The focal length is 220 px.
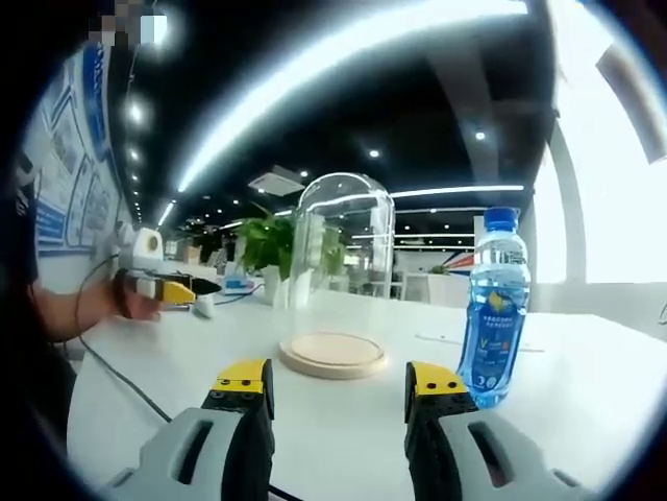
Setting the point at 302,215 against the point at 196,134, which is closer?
the point at 302,215

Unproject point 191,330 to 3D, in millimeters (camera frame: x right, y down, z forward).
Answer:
(-265, 129, 303)

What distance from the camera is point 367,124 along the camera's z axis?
2.527 m

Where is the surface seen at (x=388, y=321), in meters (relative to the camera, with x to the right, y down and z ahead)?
(0.130, 0.185, 0.597)

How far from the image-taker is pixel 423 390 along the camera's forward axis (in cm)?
7.2

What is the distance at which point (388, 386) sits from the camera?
0.220 metres

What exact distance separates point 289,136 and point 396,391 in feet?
11.013

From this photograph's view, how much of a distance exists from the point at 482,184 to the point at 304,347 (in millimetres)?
4282

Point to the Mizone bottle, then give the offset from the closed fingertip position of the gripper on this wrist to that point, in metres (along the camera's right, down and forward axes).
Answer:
(494, 314), offset (0.124, -0.004, 0.029)

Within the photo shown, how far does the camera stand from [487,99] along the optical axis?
1.604m

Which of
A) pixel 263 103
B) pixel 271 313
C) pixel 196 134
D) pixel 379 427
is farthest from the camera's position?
pixel 196 134

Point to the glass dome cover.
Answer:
[340, 266]

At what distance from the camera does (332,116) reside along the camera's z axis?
2.419 meters

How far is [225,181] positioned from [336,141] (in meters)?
2.627

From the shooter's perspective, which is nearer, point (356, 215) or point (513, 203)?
point (356, 215)

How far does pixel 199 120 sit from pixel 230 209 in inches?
122.29

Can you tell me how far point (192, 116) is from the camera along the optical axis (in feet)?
6.713

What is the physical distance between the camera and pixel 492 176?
9.961ft

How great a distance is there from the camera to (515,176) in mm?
2787
